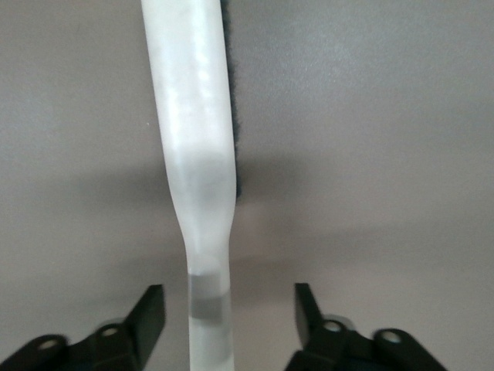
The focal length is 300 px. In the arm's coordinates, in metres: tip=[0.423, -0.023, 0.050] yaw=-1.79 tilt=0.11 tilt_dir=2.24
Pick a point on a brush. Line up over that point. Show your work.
Brush: at (186, 35)
Going straight down, the gripper lands at: (233, 277)
Offset right in the picture ≈ -0.021 m
Offset up in the picture ≈ 0.138 m
Picture right, in the arm's axes = (cos(yaw), sin(yaw)) = (cos(-1.79), sin(-1.79)) = (-0.217, -0.976)
Picture up, in the arm's axes = (-sin(yaw), cos(yaw)) = (0.976, -0.217)
Move = offset right × picture right + offset up × picture up = -0.021 × (-0.217, -0.976) + 0.138 × (0.976, -0.217) = (0.139, -0.009) m
Target = tip + move = (0.423, -0.023) + (0.139, -0.009) = (0.562, -0.032) m
Length of the move = √(0.139² + (-0.009)²) = 0.139 m
Lined up to begin with (within 0.02 m)? 0.139 ≥ 0.02, so no
